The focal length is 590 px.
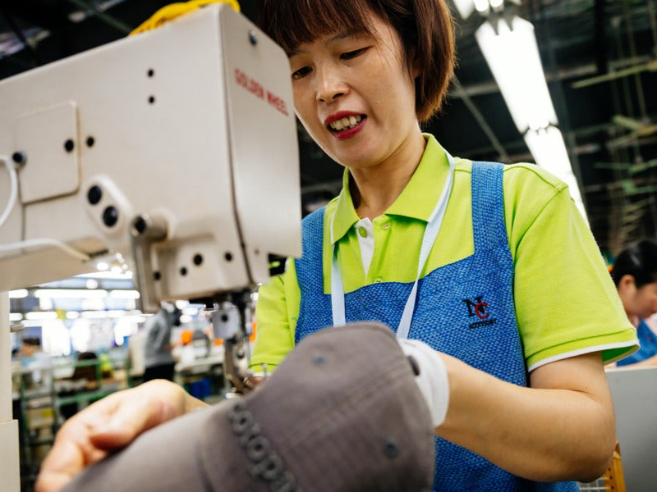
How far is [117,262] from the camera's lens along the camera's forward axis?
78 centimetres

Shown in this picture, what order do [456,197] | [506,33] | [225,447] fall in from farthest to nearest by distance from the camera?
[506,33], [456,197], [225,447]

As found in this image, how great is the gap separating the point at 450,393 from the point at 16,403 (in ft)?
20.6

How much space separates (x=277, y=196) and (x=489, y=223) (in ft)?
1.24

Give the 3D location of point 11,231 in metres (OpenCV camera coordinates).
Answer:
(-0.41, -0.02, 0.76)

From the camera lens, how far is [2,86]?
0.78 metres

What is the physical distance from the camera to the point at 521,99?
12.9ft

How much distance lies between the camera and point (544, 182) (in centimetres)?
91

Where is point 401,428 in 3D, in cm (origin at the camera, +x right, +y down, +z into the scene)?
(6, 15, 47)

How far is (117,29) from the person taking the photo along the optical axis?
519cm

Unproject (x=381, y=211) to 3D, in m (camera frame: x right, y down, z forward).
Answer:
(0.10, -0.07, 1.14)

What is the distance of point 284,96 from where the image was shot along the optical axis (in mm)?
790

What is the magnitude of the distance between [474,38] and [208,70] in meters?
5.71

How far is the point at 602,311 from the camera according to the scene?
80cm

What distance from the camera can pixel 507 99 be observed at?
13.1 ft

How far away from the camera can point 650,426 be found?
224cm

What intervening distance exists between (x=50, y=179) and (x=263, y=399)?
436 millimetres

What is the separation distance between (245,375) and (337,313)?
1.28 ft

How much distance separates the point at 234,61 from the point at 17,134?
1.03 feet

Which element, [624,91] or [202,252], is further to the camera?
[624,91]

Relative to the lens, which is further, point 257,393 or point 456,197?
point 456,197

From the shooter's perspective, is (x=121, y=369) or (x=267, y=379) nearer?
(x=267, y=379)

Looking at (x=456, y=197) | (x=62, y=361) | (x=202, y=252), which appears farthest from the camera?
(x=62, y=361)
